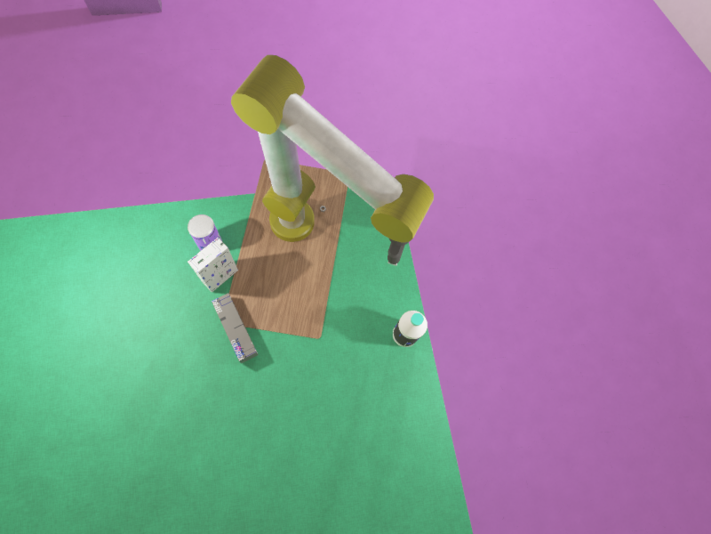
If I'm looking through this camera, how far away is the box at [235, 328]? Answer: 1.20 meters.
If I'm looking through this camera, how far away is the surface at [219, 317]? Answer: 1.20 meters.
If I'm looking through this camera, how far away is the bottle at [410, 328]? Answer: 1.13 meters.
